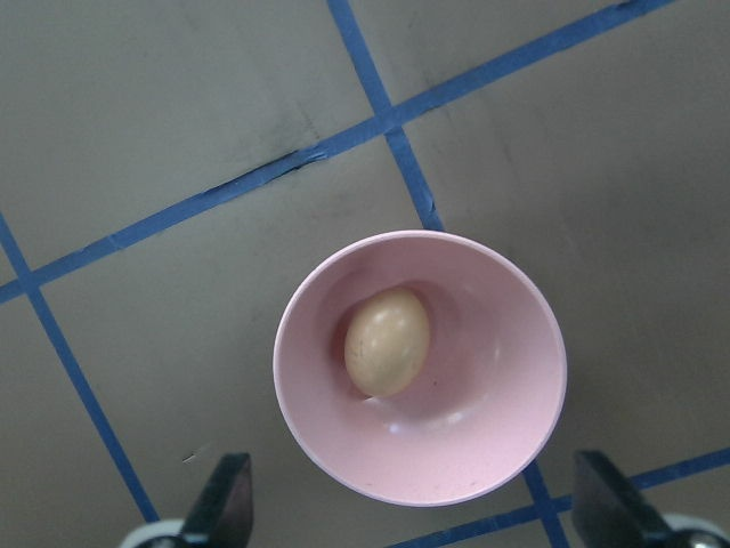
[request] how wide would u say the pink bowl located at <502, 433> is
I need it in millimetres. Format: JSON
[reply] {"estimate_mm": 135}
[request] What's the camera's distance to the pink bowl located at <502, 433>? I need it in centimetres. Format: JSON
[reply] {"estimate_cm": 26.3}
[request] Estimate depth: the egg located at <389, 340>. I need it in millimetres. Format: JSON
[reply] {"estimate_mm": 263}
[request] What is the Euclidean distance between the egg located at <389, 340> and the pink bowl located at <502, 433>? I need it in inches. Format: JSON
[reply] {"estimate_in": 2.9}
